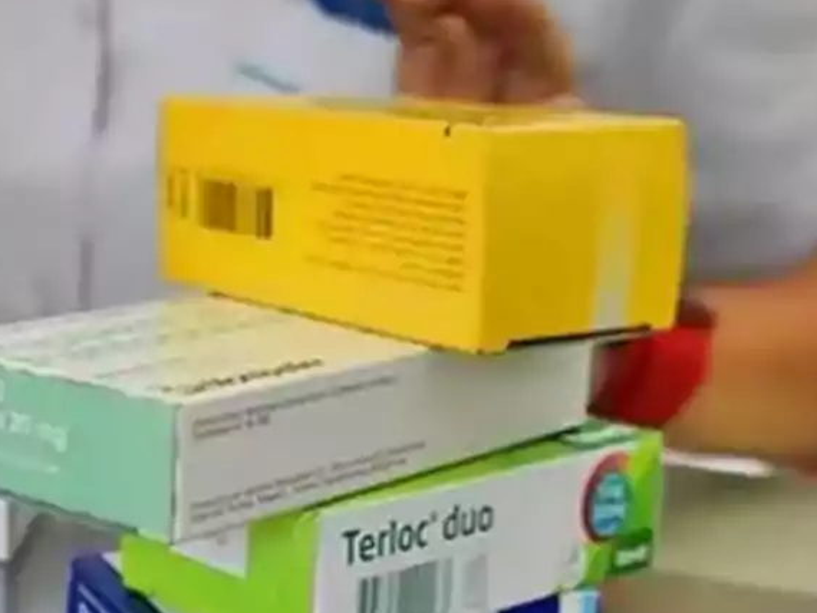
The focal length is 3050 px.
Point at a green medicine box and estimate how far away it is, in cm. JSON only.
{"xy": [422, 547], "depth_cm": 62.1}
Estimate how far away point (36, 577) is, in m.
0.76
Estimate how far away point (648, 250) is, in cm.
64.8
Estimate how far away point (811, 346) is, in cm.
93.2
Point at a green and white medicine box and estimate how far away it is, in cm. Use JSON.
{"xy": [211, 411], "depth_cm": 58.5}
